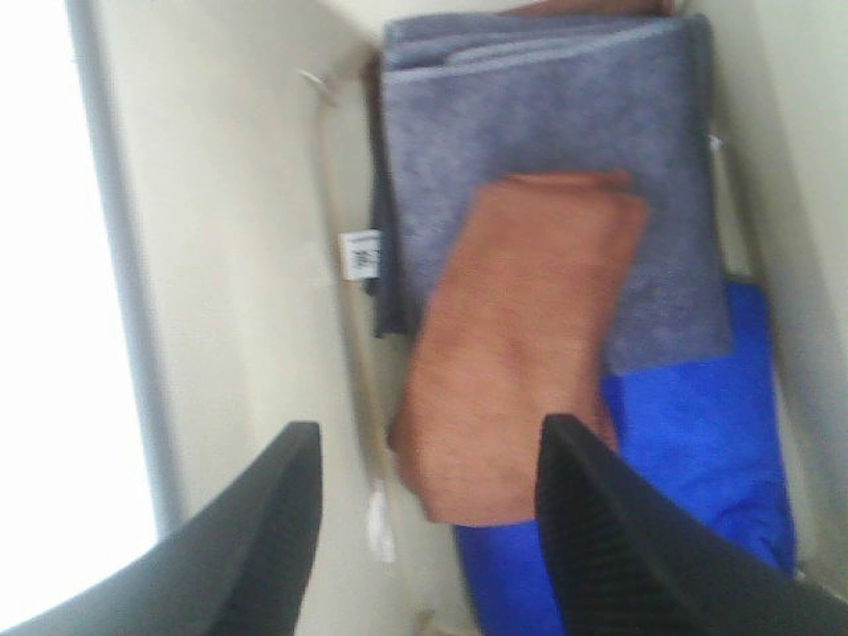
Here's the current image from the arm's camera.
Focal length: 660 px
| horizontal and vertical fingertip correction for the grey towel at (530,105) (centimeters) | right 6.2, then up 4.0 |
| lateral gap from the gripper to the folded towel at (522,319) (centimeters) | right 5.1 |
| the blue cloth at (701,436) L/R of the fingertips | right |
